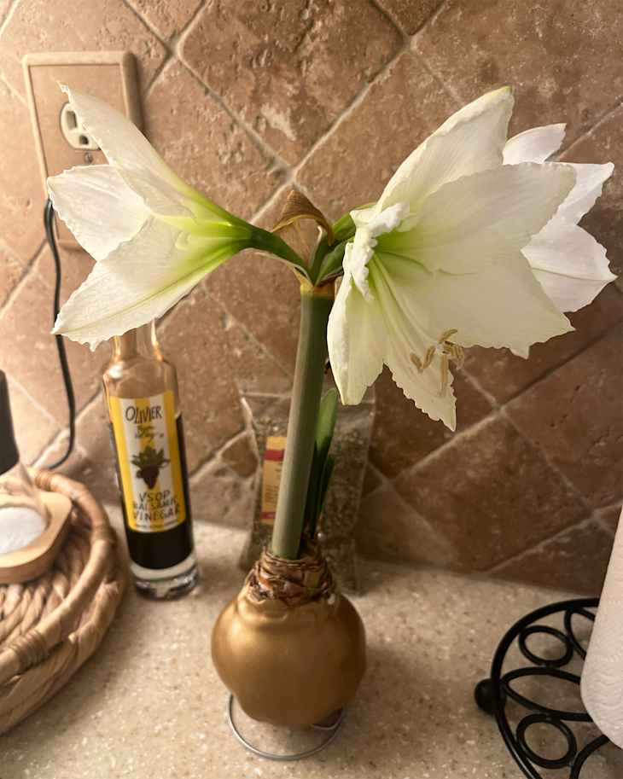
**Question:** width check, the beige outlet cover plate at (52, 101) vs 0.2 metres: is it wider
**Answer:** No

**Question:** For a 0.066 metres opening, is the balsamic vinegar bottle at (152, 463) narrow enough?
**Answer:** Yes

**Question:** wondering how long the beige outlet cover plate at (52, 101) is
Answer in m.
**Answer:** 0.14 metres

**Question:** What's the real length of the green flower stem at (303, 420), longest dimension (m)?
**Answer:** 0.16 metres

